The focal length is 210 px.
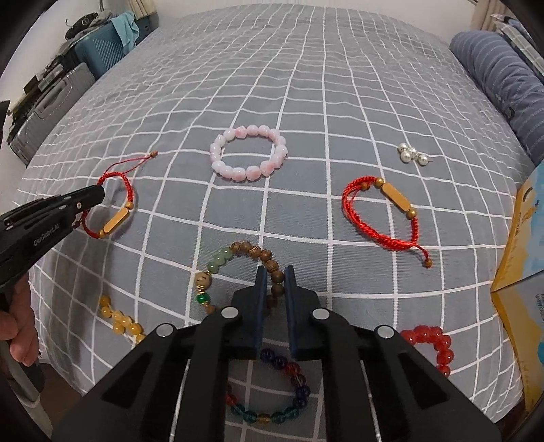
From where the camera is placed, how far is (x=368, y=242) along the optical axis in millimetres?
142

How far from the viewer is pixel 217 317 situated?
6.7cm

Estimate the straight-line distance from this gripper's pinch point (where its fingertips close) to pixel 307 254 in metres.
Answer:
0.027

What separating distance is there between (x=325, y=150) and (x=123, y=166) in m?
0.228

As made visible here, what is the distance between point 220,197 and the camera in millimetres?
165

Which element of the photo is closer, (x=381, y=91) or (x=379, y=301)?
(x=379, y=301)

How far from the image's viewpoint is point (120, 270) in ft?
0.457

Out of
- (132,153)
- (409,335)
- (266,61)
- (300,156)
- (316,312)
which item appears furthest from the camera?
(266,61)

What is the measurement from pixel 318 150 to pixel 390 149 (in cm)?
7.9

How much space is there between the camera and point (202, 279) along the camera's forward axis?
0.446ft

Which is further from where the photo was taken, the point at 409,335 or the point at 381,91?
the point at 381,91

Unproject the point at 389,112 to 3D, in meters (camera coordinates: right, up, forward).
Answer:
(0.148, 0.145, 0.222)

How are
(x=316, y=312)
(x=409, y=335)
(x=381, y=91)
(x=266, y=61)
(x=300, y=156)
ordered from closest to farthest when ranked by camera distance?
(x=316, y=312), (x=409, y=335), (x=300, y=156), (x=381, y=91), (x=266, y=61)

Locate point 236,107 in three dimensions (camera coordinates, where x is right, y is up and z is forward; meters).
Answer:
(-0.051, 0.138, 0.224)

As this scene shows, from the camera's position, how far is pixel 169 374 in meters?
0.044

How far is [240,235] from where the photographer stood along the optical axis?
15.2 cm

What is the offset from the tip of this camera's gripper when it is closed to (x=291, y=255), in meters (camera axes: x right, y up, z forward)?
(0.008, 0.013, 0.014)

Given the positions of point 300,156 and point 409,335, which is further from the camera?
point 300,156

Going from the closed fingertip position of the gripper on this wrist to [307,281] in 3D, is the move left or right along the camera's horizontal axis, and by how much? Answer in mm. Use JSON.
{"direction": "right", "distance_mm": 19}

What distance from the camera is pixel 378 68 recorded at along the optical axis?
1.021 ft

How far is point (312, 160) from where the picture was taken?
0.177 meters

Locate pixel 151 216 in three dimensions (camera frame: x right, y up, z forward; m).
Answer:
(-0.110, 0.004, 0.158)

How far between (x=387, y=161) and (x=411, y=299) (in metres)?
0.126

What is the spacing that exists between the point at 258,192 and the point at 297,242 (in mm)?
51

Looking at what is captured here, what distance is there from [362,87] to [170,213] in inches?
12.38

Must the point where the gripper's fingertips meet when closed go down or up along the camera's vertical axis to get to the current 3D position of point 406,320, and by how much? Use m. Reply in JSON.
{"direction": "down", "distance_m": 0.035}

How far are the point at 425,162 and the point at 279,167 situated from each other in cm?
15.6
